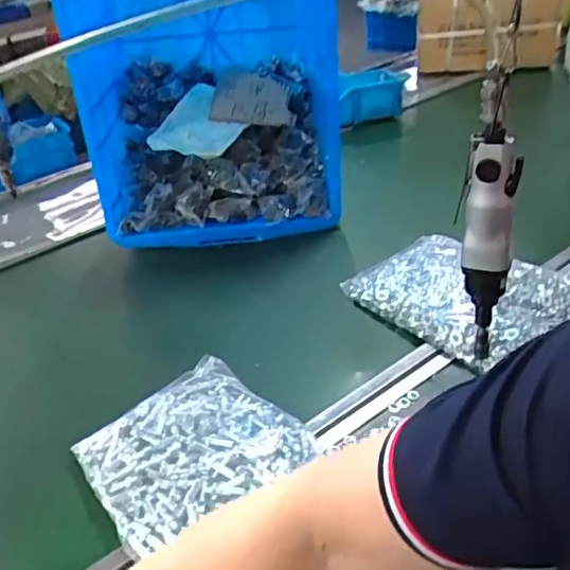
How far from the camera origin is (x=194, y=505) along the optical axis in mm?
548

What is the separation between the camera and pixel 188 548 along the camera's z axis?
0.38m

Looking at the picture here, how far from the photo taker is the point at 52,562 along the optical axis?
563mm

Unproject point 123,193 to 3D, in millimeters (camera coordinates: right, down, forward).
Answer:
(-266, -151, 997)

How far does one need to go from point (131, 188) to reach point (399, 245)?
78.9cm

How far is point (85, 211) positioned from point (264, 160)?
350 millimetres

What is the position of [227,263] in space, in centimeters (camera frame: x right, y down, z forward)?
(-9.9, -3.7, 103.3)

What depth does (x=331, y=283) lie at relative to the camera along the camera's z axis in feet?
3.56

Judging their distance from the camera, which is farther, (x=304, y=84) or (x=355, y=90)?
(x=355, y=90)

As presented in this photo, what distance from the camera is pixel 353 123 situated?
55.14 inches

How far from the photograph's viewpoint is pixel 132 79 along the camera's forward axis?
1.09m

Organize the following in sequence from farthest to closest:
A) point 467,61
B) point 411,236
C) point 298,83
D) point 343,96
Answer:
point 467,61, point 411,236, point 343,96, point 298,83

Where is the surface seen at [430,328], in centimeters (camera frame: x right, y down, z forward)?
(17.6, 5.3, 73.1)

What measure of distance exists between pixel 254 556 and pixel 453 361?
1.358 ft

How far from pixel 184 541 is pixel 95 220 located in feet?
2.65

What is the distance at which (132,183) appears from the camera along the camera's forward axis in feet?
3.25

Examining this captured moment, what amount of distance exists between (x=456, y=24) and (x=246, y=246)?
50.47 inches

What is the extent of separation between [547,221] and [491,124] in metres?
1.02

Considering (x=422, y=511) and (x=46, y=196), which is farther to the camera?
(x=46, y=196)

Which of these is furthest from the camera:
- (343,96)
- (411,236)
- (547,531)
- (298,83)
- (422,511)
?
(411,236)

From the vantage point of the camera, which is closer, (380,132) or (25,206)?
(25,206)

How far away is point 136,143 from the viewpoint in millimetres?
1039

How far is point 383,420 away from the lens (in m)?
0.65
